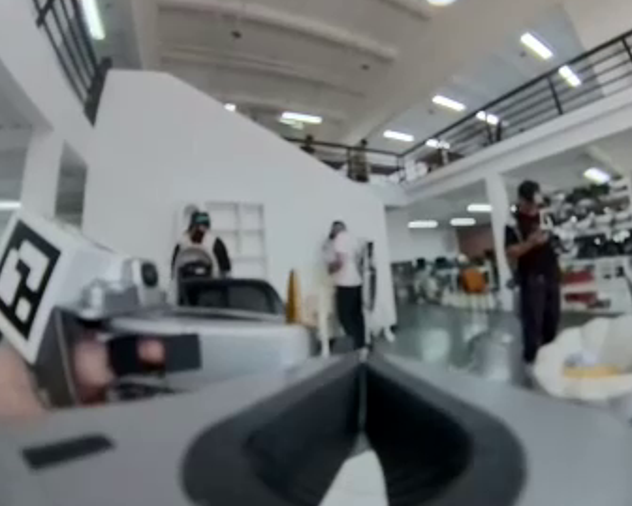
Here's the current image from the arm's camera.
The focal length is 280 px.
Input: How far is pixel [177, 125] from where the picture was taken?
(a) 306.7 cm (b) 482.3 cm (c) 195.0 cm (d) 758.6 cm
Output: a
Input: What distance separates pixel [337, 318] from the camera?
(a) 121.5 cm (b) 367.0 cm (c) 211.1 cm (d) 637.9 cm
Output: b
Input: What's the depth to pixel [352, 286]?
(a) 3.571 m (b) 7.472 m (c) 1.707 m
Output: a
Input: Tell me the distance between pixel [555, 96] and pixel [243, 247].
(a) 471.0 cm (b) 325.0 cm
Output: a
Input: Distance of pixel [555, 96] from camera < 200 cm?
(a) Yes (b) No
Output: b
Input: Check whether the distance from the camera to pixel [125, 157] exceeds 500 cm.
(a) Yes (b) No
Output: b
